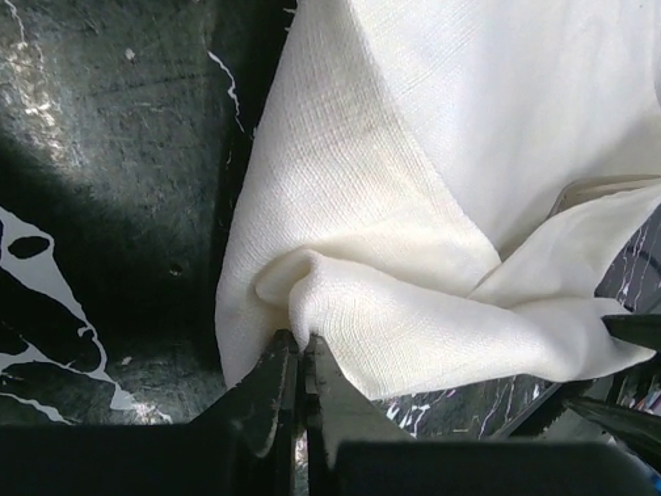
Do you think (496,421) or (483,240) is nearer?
(483,240)

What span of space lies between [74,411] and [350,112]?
10.1 centimetres

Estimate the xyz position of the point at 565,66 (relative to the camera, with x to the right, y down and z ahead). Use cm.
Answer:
(9.2, -7.1, 20.8)

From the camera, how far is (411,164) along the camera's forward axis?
5.91 inches

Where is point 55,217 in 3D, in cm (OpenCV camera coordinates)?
(-5.6, -0.6, 10.3)

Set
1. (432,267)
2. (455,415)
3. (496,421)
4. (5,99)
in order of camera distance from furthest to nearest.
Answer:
(496,421) → (455,415) → (432,267) → (5,99)

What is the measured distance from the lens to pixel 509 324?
19.8 cm

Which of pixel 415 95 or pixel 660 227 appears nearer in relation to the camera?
pixel 415 95

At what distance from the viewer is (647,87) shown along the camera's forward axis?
247mm

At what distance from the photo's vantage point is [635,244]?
35.2 centimetres

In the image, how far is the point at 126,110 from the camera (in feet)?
0.347

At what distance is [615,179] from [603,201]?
0.84 inches

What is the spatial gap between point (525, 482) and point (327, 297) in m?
0.107

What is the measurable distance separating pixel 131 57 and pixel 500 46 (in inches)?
4.99

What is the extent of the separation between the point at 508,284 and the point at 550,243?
32 mm

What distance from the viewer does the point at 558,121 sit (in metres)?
0.216

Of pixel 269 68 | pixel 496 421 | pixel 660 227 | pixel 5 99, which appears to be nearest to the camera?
pixel 5 99

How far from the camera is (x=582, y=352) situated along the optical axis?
0.239m

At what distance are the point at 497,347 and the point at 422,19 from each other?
0.116 meters

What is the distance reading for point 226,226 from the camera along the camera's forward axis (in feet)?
0.431

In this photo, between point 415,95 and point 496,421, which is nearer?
point 415,95

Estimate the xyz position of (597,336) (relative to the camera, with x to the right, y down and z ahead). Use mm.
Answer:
(130, 43, 251)

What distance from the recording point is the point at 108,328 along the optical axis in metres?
0.118
